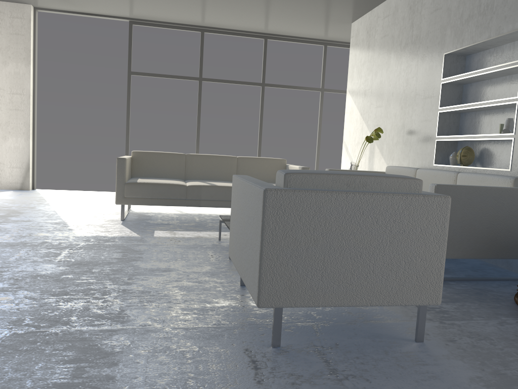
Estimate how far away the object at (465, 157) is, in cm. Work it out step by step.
Opposite edges: (466, 146), (466, 166)
True size ≈ 16.9 cm
Size in the image = 166 − 146 = 20 px
Focal length ≈ 450 px
Distance = focal length × true size ÷ size in the image = 450 × 16.9 ÷ 20 = 380.2 cm
